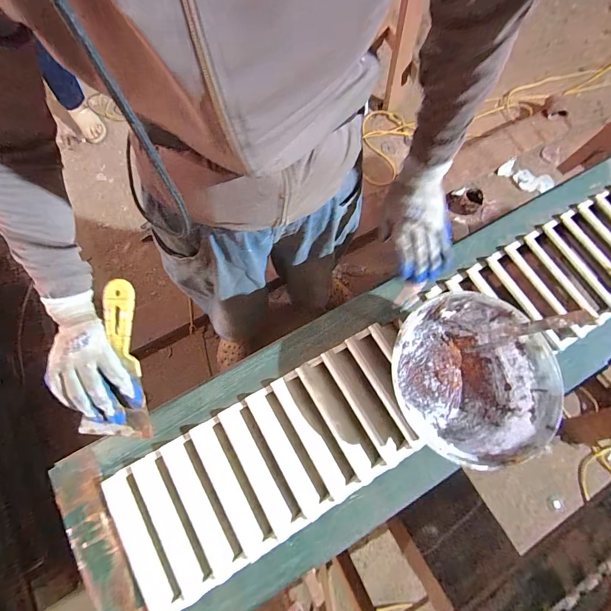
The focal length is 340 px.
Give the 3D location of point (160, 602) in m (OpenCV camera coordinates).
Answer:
(-0.175, 0.354, 0.397)

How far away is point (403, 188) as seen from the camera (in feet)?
1.72

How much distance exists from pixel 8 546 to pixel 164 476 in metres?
0.62

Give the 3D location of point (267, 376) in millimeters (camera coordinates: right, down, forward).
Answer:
(-57, 102, 482)

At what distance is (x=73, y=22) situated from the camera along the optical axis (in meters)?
0.13

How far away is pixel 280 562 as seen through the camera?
0.43 metres

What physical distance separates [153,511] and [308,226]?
1.419 feet

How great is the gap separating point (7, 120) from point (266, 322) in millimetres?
1004

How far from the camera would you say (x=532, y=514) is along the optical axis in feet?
3.83

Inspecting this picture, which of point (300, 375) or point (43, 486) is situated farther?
point (43, 486)

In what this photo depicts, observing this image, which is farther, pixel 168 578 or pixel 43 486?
pixel 43 486

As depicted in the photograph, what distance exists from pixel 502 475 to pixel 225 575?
116.1cm

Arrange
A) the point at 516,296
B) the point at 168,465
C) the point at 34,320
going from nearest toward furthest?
the point at 168,465
the point at 516,296
the point at 34,320

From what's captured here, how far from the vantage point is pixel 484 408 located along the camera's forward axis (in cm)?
48.0

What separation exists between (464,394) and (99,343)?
0.48 m

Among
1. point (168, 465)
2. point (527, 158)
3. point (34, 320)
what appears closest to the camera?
point (168, 465)

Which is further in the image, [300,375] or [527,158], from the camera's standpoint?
[527,158]

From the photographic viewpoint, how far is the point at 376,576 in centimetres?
113.1

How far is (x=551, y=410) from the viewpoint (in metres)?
0.44

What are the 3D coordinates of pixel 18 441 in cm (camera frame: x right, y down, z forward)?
(-86.0, 40.5, 95.4)

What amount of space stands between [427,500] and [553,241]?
0.47 m

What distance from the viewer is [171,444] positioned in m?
0.45

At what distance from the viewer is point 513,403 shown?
0.48 meters
